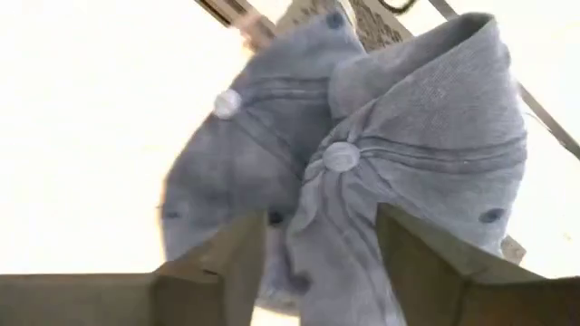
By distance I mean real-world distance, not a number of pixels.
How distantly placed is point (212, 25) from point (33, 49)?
0.394ft

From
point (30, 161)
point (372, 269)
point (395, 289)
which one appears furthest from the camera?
point (30, 161)

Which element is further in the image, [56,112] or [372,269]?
[56,112]

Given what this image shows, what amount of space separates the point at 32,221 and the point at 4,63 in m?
0.105

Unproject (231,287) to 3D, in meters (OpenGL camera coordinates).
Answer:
(-0.013, -0.027, -0.065)

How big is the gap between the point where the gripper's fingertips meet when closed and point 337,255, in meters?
0.023

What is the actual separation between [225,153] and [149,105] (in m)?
0.118

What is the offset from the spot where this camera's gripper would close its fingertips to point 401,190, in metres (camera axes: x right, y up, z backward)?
(0.034, 0.008, -0.009)

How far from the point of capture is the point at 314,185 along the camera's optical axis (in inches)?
4.69

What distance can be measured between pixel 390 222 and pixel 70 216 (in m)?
0.211

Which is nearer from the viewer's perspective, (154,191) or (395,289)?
(395,289)

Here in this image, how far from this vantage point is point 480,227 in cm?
11.5

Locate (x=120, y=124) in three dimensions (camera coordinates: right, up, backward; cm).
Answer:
(-12.1, 2.9, -20.7)

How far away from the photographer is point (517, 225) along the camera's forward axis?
0.295 meters

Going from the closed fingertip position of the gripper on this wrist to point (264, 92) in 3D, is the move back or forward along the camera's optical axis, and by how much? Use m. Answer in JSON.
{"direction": "forward", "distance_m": 0.024}

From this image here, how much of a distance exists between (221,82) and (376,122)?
0.151m

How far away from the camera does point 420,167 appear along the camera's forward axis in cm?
11.4

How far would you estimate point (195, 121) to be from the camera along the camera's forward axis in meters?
0.219

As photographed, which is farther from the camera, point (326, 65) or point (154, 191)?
point (154, 191)

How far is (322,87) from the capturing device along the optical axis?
13.3cm

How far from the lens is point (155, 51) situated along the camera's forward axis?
0.214m

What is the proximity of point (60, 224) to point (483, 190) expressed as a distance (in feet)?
0.806

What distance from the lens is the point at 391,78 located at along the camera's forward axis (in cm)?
11.2

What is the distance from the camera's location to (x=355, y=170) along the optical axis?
11.7 cm

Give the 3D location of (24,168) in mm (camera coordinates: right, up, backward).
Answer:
(-176, -3, -192)

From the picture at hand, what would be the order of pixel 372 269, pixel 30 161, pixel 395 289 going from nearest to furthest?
pixel 395 289, pixel 372 269, pixel 30 161

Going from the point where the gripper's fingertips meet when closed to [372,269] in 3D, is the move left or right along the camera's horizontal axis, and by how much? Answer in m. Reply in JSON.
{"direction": "right", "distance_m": 0.023}
